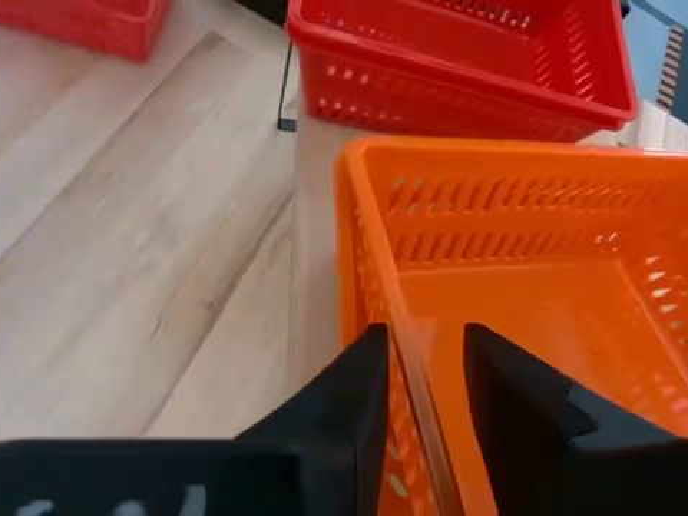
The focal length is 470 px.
In the left-right direction, how far is the orange basket @ [579, 300] from the fingers? No need to be exact.
right: 8 centimeters
How much farther forward along the approach axis is the orange basket @ [579, 300] than the fingertips? No need to be exact.
10 centimeters
